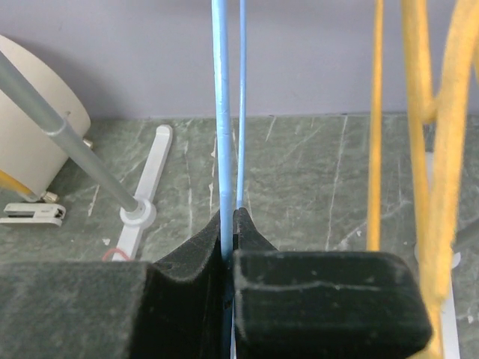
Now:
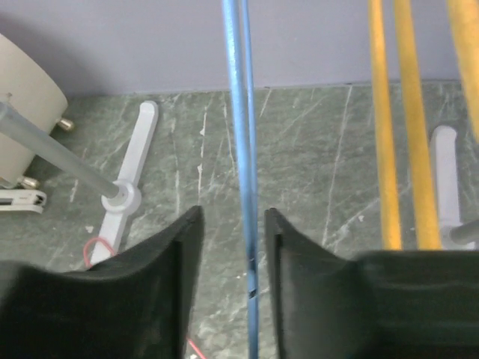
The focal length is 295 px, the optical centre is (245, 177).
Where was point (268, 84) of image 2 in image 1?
[272, 112]
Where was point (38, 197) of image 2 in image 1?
[58, 211]
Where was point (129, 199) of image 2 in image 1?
[147, 213]
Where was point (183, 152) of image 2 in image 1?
[196, 172]
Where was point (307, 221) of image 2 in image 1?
[310, 235]
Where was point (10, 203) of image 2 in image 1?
[32, 215]
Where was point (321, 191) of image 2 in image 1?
[322, 209]
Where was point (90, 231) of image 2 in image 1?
[107, 243]
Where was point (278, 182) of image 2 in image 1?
[283, 200]
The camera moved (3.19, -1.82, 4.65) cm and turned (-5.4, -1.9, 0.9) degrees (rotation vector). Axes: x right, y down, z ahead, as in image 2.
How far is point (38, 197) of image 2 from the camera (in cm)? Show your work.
Match in image 1: (58, 211)
Lens distortion: small
Corrected for the turn = (58, 211) rotated by (5.4, 1.9, -0.9) degrees = (73, 185)
Parallax in x = 73 − 38 = 35 px
Pixels from centre = 73 − 245 = -172 px
Depth = (focal length × move right − pixels from centre × move ahead) / parallax = (295 × 3.19 − (-172) × 4.65) / 35 = (941.05 − (-799.8)) / 35 = 1740.85 / 35 = 49.7 cm
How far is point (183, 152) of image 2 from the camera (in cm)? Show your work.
Match in image 1: (196, 172)
Lens distortion: small
Corrected for the turn = (196, 172) rotated by (5.4, 1.9, -0.9) degrees = (205, 145)
Parallax in x = 205 − 183 = 22 px
Pixels from centre = 205 − 245 = -40 px
Depth = (focal length × move right − pixels from centre × move ahead) / parallax = (295 × 3.19 − (-40) × 4.65) / 22 = (941.05 − (-186)) / 22 = 1127.05 / 22 = 51.2 cm
